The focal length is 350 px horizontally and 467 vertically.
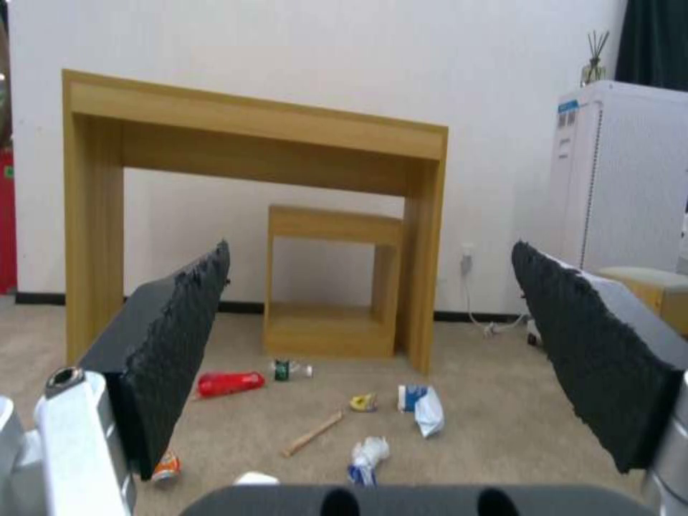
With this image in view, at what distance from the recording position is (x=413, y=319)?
153.5 centimetres

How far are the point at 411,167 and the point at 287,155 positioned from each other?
57.9 cm

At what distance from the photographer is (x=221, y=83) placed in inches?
69.92

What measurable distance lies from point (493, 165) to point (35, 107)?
7.905 ft

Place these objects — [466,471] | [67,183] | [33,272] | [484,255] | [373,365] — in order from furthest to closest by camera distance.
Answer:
[484,255]
[33,272]
[373,365]
[67,183]
[466,471]

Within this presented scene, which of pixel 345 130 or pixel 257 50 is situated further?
pixel 257 50

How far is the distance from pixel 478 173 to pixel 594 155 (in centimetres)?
61.7

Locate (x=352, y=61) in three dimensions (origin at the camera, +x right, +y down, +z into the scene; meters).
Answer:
(0.038, -0.796, 1.877)

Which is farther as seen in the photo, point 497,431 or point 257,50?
point 257,50

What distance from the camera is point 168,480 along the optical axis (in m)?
0.81

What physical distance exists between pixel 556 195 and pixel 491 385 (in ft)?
2.76

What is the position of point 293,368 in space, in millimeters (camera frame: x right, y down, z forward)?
(-196, 314, 1297)

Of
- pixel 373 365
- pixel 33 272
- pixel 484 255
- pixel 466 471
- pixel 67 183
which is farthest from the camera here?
pixel 484 255

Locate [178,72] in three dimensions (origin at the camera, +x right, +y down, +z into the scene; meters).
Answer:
(-0.846, -0.695, 1.736)

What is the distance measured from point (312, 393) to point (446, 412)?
1.541 ft

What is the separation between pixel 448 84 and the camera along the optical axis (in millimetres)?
1984

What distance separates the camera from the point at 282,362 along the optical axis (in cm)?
128.9

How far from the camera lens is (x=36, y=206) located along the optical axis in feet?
5.47

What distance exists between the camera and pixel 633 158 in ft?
5.14

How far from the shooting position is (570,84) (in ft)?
6.95

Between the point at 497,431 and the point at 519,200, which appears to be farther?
the point at 519,200

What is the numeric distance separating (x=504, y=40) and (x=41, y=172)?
2511mm

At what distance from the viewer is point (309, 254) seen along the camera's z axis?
1.93 m
